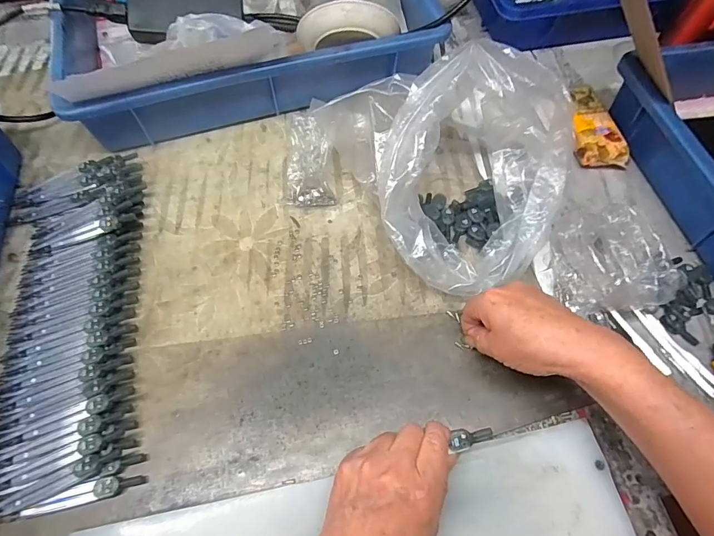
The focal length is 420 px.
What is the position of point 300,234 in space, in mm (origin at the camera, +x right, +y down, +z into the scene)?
(-60, -35, 438)

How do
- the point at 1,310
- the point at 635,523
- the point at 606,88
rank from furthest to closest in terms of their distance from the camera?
the point at 606,88, the point at 1,310, the point at 635,523

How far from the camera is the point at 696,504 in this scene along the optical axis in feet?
0.836

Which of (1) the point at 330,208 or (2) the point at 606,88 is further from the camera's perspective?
(2) the point at 606,88

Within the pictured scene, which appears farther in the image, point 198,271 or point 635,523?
point 198,271

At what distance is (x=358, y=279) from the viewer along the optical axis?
413 millimetres

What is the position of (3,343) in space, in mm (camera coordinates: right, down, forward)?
(-319, 68, 377)

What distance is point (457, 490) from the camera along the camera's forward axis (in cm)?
31.6

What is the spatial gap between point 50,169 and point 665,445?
2.014 feet

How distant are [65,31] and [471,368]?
555 mm

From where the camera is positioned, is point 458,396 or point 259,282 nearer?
point 458,396

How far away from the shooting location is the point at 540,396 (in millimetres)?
358

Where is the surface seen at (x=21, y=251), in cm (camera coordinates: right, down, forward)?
(-33.6, -1.6, 42.0)

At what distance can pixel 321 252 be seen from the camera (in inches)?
16.89

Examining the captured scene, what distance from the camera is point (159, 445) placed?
341 mm

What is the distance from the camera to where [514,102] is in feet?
1.293

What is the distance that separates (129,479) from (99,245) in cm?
21.5

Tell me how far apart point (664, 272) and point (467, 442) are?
235 millimetres

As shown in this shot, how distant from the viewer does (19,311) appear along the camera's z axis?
38.6 centimetres

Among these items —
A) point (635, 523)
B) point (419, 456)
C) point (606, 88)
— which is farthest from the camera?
point (606, 88)

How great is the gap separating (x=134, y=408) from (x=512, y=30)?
24.23 inches

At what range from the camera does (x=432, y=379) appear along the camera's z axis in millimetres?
365

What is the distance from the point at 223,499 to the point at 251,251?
0.222 metres
